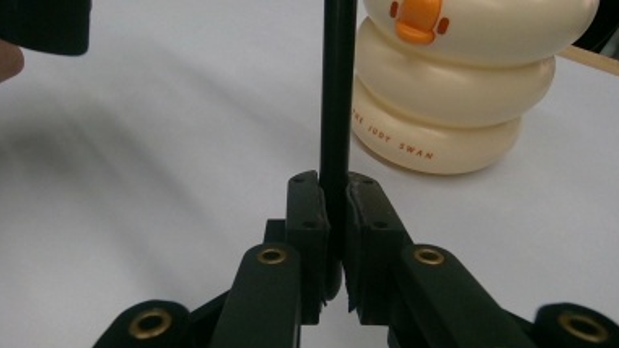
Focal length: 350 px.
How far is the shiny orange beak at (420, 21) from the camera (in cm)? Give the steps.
Actual size ≈ 1.6 cm
Endpoints: (396, 21), (436, 21)
Size in the image = 436 - 396 = 40 px
Distance from the camera = focal length · actual size / size in the image = 350 · 1.6 / 40 = 14.0 cm
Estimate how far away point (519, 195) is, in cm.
19.3
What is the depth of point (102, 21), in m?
0.31
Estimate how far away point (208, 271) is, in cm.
15.3
